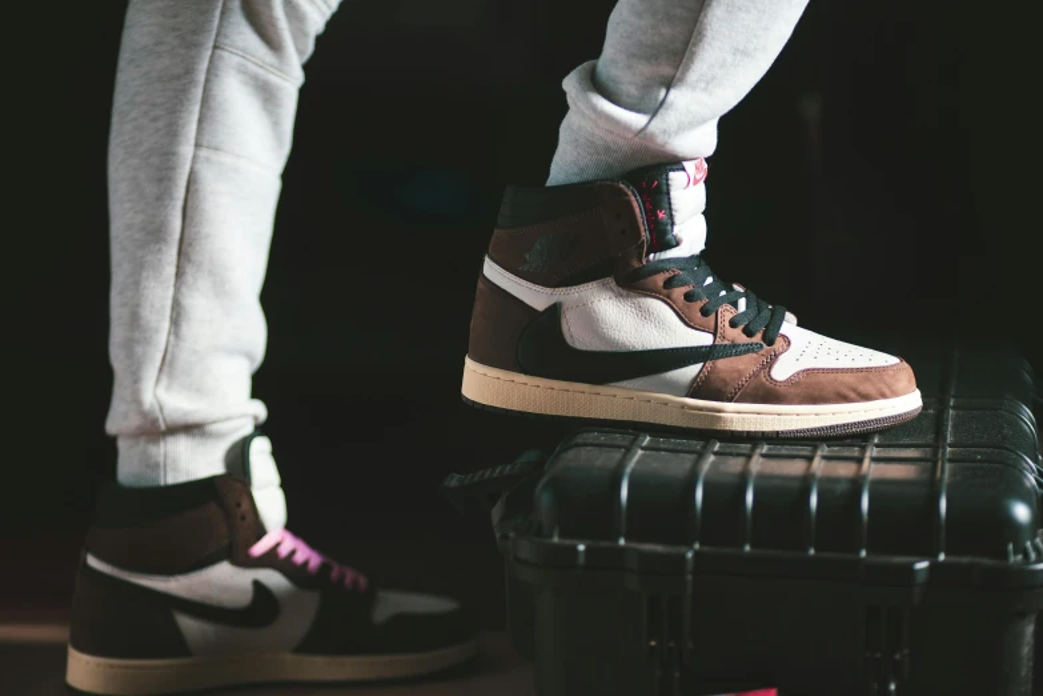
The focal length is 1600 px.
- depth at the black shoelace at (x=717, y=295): 1.08 m
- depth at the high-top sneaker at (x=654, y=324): 1.07 m
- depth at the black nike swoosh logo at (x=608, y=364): 1.07 m
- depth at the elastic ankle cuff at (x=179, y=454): 1.13 m
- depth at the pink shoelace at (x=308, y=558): 1.18 m
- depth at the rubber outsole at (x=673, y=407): 1.06 m
